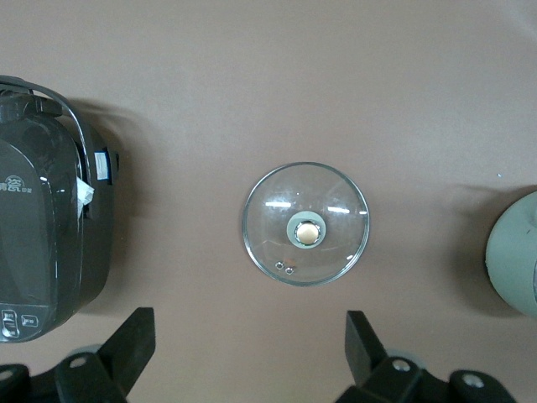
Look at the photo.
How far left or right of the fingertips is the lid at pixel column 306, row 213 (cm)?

right 7.4 cm

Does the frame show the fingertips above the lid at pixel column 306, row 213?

no

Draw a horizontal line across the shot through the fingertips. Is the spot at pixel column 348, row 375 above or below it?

below

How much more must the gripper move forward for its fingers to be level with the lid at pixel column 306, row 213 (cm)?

about 42.6 cm

